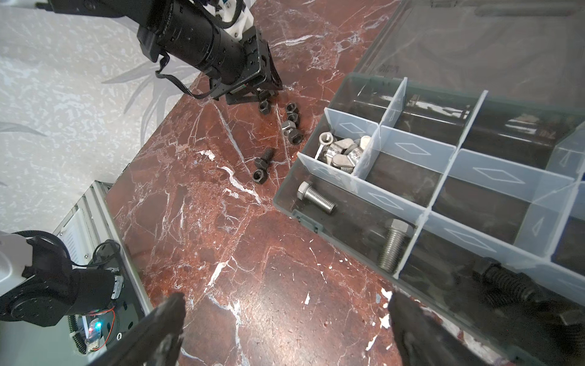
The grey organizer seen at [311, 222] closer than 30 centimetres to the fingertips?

Yes

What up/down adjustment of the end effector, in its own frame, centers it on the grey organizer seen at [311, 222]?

4.8 centimetres down

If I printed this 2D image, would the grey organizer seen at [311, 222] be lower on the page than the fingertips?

No

